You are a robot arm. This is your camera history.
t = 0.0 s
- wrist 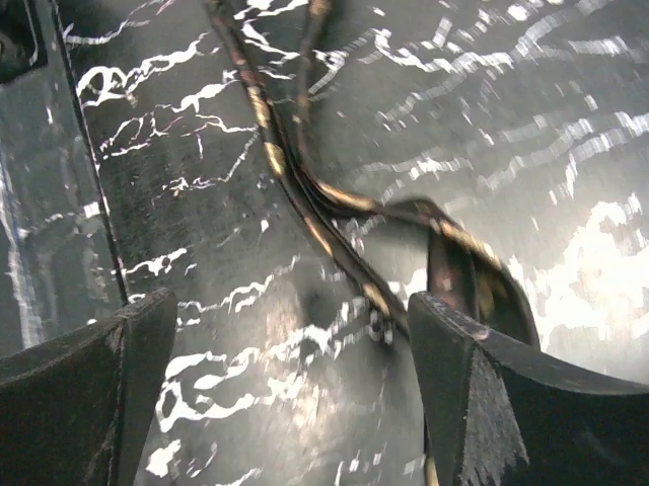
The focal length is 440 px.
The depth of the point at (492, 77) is 26.0cm.
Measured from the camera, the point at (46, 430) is 7.5cm away.
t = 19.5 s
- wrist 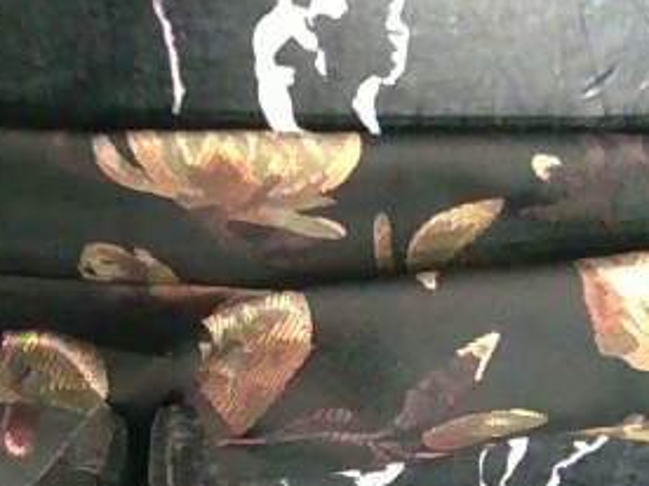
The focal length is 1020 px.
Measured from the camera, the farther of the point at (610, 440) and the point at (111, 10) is the point at (610, 440).
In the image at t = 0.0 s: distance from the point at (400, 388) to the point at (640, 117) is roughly 20.0cm
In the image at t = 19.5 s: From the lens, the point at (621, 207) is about 15.2cm away.
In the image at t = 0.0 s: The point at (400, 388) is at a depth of 24.3cm.
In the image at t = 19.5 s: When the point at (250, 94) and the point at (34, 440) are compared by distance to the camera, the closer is the point at (250, 94).
